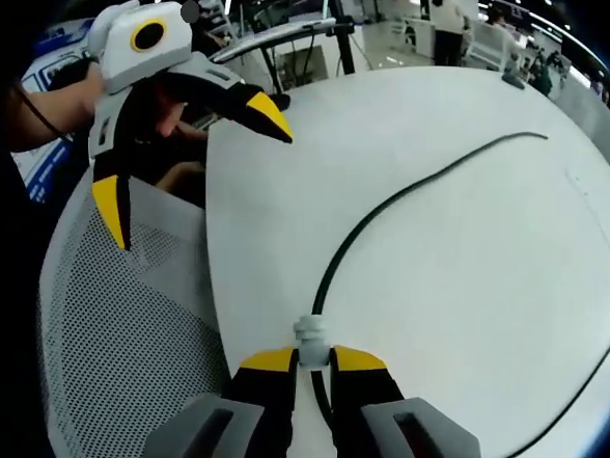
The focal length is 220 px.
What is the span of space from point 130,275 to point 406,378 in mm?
252

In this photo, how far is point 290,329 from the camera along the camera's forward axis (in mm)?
162

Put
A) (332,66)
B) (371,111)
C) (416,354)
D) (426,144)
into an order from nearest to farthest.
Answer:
(416,354) → (426,144) → (371,111) → (332,66)

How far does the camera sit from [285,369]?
0.248 feet

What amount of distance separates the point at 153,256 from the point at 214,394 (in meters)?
0.150

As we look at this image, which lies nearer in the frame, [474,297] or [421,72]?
[474,297]

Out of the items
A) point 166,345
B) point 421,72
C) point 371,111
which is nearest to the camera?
point 166,345

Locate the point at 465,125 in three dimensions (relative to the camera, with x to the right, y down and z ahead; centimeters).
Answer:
(25.5, -17.1, 25.4)

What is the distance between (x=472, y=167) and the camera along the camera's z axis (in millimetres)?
207

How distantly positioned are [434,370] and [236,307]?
0.175 metres

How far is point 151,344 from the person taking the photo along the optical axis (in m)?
0.140

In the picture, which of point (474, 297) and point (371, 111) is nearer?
point (474, 297)

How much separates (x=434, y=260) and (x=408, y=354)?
0.082 meters

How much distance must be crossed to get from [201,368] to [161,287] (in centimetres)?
8.8

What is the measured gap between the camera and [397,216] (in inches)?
7.70

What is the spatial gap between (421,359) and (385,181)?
0.579ft

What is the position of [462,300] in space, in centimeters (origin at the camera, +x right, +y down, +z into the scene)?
(12.9, 5.7, 13.9)

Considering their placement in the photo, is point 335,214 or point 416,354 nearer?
point 416,354

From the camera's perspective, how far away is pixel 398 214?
0.197m

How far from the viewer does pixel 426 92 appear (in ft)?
1.065

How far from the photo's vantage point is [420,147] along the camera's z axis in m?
0.240

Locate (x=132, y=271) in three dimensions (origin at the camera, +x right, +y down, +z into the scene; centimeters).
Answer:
(-16.6, 3.8, 16.0)

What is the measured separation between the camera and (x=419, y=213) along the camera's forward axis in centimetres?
19.2
